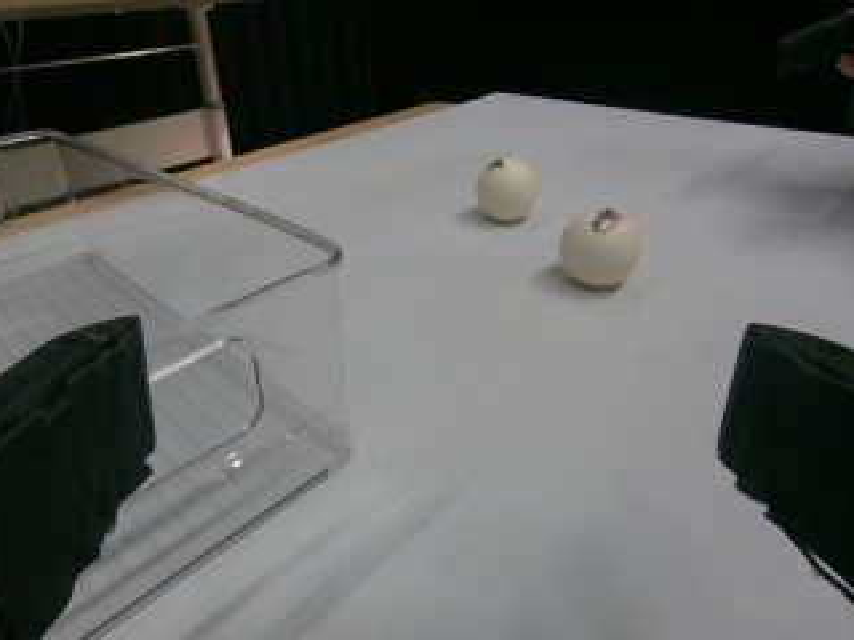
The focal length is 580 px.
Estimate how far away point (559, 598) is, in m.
0.159
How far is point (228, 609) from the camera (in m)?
0.159
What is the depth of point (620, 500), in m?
0.187
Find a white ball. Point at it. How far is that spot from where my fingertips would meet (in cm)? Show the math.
Where the fingertips would meet: at (431, 358), depth ≈ 11.4 cm
White ball: at (508, 180), depth ≈ 36.1 cm
Ahead = object depth - fingertip depth = 36.1 - 11.4 = 24.7 cm
Right of the fingertips ≈ 6.9 cm
Down from the fingertips ≈ -9.5 cm
Straight-line distance = √(ahead² + right² + down²) = √(24.7² + 6.9² + (-9.5)²) = 27.3 cm
